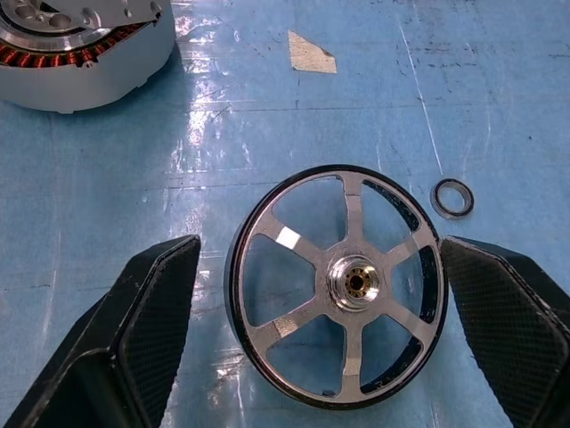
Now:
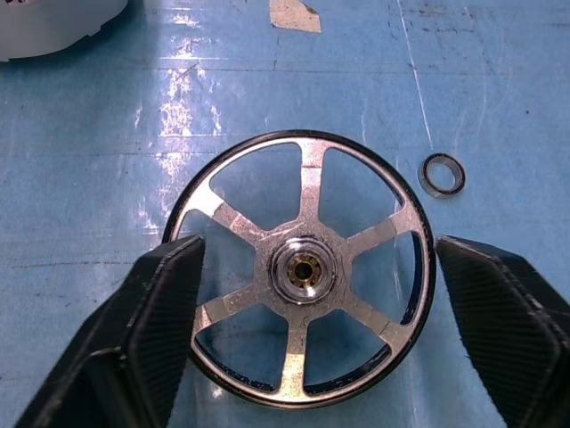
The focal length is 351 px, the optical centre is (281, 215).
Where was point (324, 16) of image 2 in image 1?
[339, 58]
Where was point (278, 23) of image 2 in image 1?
[298, 66]
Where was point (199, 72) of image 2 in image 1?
[231, 113]
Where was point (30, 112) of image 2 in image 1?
[89, 154]
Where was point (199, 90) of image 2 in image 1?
[231, 129]
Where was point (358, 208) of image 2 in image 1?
[376, 230]
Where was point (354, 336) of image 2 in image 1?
[378, 347]
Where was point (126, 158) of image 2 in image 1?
[170, 192]
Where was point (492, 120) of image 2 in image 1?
[496, 146]
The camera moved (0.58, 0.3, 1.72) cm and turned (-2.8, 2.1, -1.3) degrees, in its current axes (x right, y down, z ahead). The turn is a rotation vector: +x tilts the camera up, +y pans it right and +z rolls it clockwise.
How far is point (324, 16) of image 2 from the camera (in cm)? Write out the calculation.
In image 1: (339, 58)
Lens distortion: small
With the camera's turn undone = (339, 58) rotated by (2.8, -2.1, 1.3) degrees = (331, 39)
Disparity in y = 39 - 16 = 23 px
Pixels from centre = 39 - 215 = -176 px
Depth = (focal length * move down - pixels from centre * move ahead) / disparity = (351 * 0.3 - (-176) * 1.72) / 23 = (105.3 - (-302.72)) / 23 = 408.02 / 23 = 17.7 cm
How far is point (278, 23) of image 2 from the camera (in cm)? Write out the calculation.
In image 1: (298, 66)
Lens distortion: small
With the camera's turn undone = (298, 66) rotated by (2.8, -2.1, 1.3) degrees = (289, 46)
Disparity in y = 46 - 23 = 23 px
Pixels from centre = 46 - 215 = -169 px
Depth = (focal length * move down - pixels from centre * move ahead) / disparity = (351 * 0.3 - (-169) * 1.72) / 23 = (105.3 - (-290.68)) / 23 = 395.98 / 23 = 17.2 cm
